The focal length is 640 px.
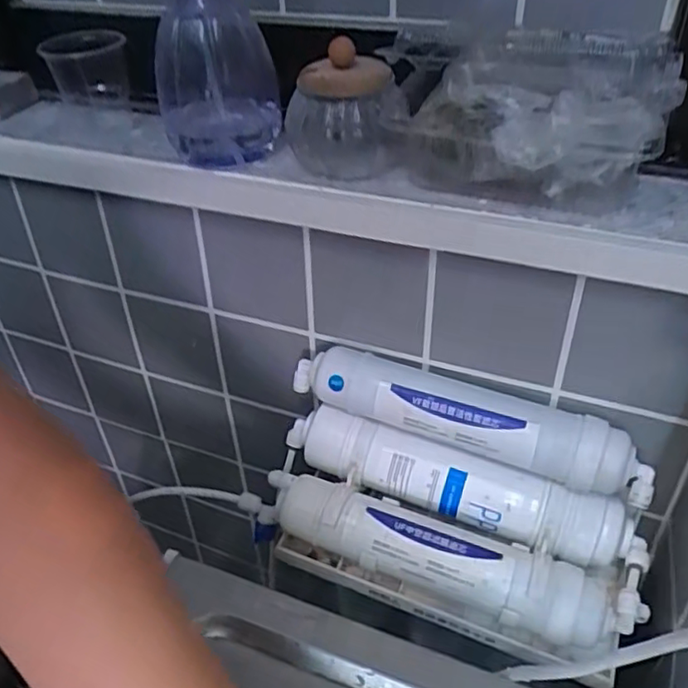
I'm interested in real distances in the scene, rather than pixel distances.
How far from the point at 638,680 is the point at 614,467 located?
0.134 metres

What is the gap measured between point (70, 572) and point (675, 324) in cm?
37.1

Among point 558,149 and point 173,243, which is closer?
point 558,149

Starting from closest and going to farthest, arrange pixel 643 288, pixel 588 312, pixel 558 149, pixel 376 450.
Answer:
pixel 558 149, pixel 643 288, pixel 588 312, pixel 376 450

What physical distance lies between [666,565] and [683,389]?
0.544ft

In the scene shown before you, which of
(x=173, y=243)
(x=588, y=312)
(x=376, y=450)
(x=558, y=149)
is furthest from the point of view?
(x=173, y=243)

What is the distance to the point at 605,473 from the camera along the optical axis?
437 millimetres

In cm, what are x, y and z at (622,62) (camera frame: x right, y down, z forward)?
(15.5, -15.6, 35.2)

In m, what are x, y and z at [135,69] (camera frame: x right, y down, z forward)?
(-0.177, -0.233, 0.538)

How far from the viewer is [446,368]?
1.593 feet

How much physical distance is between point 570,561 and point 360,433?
7.00 inches

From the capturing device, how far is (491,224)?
1.334 feet

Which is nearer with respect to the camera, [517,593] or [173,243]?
[517,593]

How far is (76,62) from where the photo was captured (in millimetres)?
510

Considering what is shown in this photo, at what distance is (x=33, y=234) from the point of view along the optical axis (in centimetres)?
62.5

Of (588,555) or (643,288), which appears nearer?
(643,288)

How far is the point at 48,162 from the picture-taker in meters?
0.521

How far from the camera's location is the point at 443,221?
1.374ft

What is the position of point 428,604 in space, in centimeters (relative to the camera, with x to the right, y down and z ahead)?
(6.0, 18.7, 45.5)

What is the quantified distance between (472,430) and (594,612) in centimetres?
13.7

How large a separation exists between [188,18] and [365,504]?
14.50 inches

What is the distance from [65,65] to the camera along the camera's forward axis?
513 millimetres

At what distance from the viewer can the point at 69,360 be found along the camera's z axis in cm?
70.8
